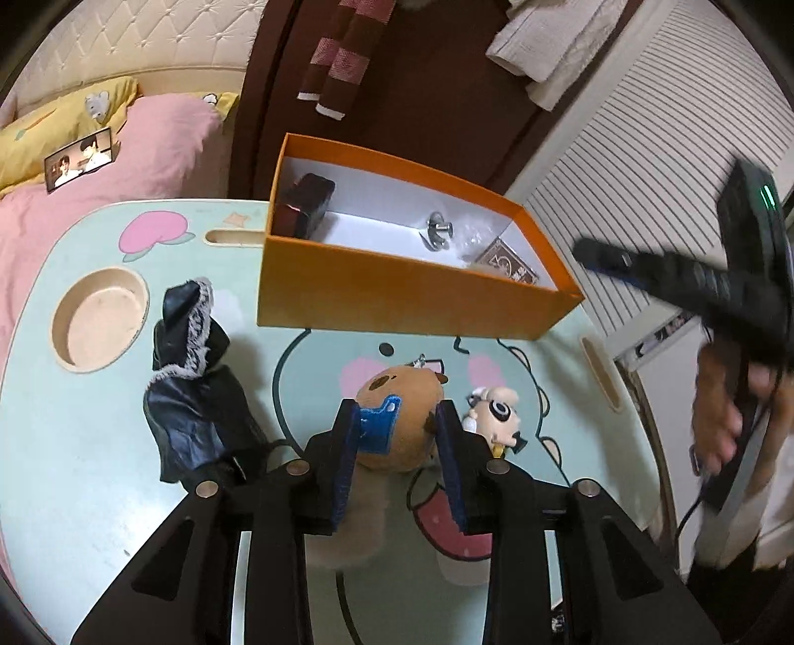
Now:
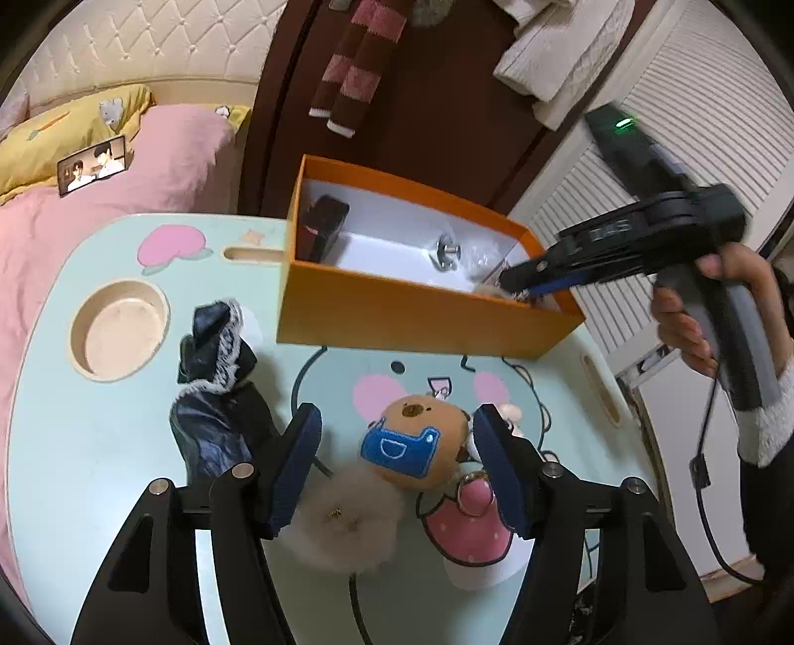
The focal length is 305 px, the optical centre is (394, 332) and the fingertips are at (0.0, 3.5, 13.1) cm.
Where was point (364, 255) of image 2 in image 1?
[351, 233]
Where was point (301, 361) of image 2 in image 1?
[283, 345]
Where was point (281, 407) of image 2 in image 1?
[261, 393]
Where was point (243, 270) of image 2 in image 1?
[225, 253]
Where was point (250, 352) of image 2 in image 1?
[223, 333]
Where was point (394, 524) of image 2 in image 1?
[382, 516]
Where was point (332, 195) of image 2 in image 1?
[316, 173]
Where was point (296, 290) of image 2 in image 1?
[274, 267]
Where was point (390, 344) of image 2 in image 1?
[378, 325]
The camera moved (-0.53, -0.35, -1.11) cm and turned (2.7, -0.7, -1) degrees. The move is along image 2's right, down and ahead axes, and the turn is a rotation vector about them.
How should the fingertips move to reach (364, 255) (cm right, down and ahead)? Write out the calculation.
Match in image 1: (351, 233)
Lens distortion: small
With the camera's turn undone = (351, 233) rotated by (-2.7, 0.7, 1) degrees = (357, 248)
Shift in x = 357 − 364 = -7 px, too small to triangulate
Estimated depth ≈ 25.7 cm
Right of the camera = (x − centre x) × depth / focal length = (364 − 394) × 25.7 / 305 = -2.5 cm
Down from the camera = (y − centre y) × depth / focal length = (255 − 332) × 25.7 / 305 = -6.5 cm
Offset = (right, down, depth) − fingertips = (-2.5, -6.5, 25.7) − (0.0, 3.5, 13.1) = (-2.5, -10.0, 12.6) cm
Between the fingers? no
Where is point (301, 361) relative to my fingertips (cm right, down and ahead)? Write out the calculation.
Match in image 1: (283, 345)
Lens distortion: too large to triangulate
Estimated depth ≈ 17.8 cm
Right of the camera ≈ -5.6 cm
Down from the camera ≈ 1.8 cm
Offset = (right, down, depth) − fingertips = (-5.6, 1.8, 17.8) − (0.0, 3.5, 13.1) = (-5.6, -1.7, 4.7) cm
Between the fingers? no
